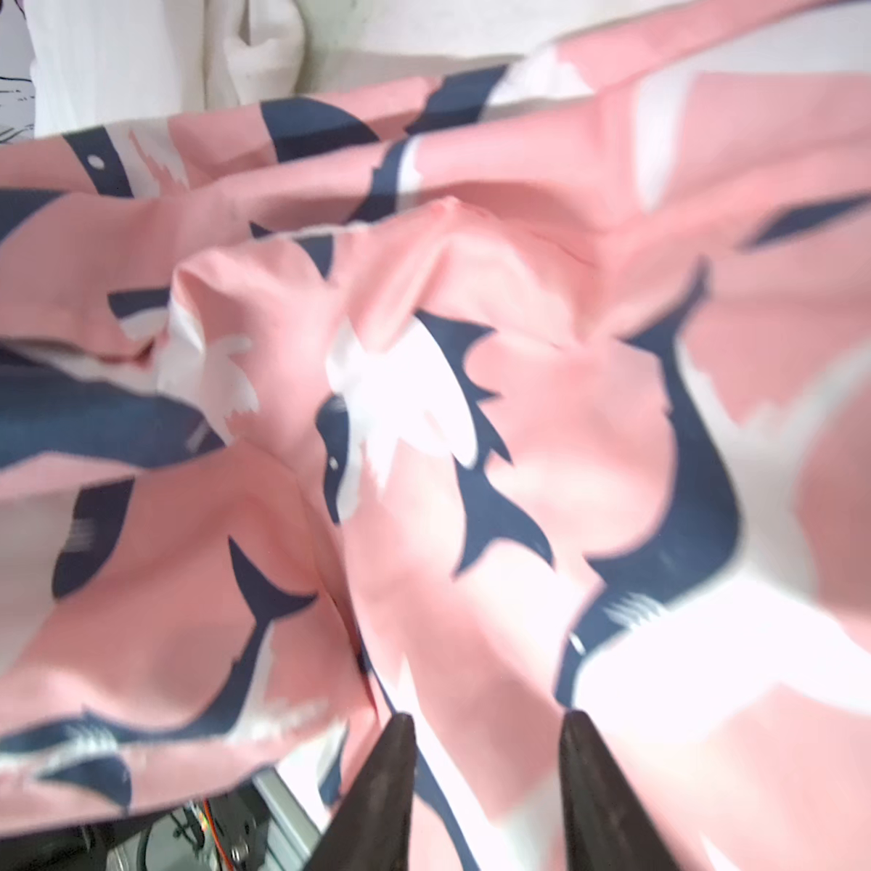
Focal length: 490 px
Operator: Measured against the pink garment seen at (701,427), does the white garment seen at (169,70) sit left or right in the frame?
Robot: Left.
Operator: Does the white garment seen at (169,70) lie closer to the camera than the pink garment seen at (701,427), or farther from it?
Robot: Farther.
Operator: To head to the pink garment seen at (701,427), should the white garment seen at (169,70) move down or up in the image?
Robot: Down.
